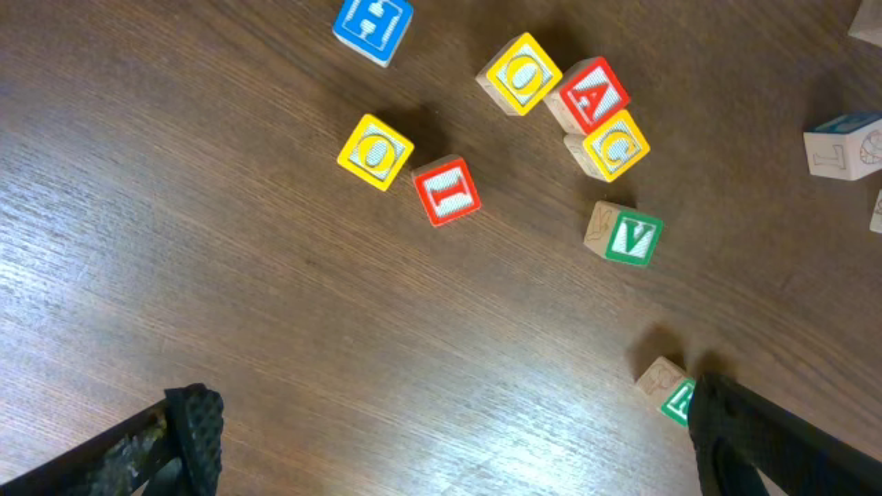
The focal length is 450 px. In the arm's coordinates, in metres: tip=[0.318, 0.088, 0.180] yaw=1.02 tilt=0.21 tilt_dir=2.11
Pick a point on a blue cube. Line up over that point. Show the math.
Blue cube: pixel (372, 22)
Where the gripper would land: (410, 221)
Offset right in the image ≈ -0.019 m
Offset up in the image ≈ 0.106 m
Image right, in the arm's axes = (cos(yaw), sin(yaw)) = (cos(1.02), sin(1.02)) = (0.523, 0.852)
Image up, in the arm's axes = (-sin(yaw), cos(yaw)) = (-0.852, 0.523)
Move = offset right × image right + offset up × image up = -0.019 × (0.523, 0.852) + 0.106 × (-0.852, 0.523) = (-0.100, 0.039) m
New position = tip + move = (0.318, 0.088) + (-0.100, 0.039) = (0.218, 0.127) m
Length of the move = √((-0.100)² + 0.039²) = 0.107 m
Lined up to begin with (within 0.02 m)? 0.107 ≥ 0.02, so no
